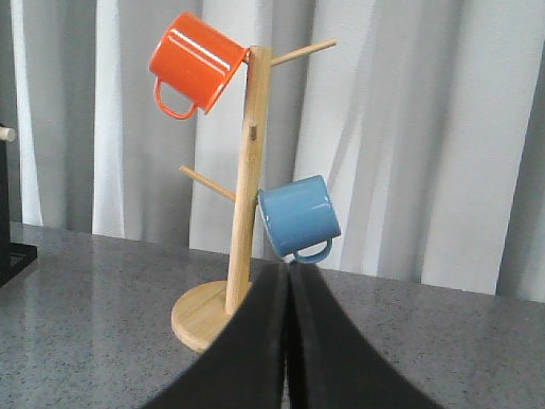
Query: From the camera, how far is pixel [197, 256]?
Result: 691 mm.
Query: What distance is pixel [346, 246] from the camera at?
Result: 683 mm.
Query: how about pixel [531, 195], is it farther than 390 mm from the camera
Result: Yes.
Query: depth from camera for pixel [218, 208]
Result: 717 mm.
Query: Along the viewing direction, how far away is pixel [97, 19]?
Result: 645 mm.
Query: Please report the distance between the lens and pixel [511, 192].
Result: 608 mm.
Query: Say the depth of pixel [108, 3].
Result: 636 mm.
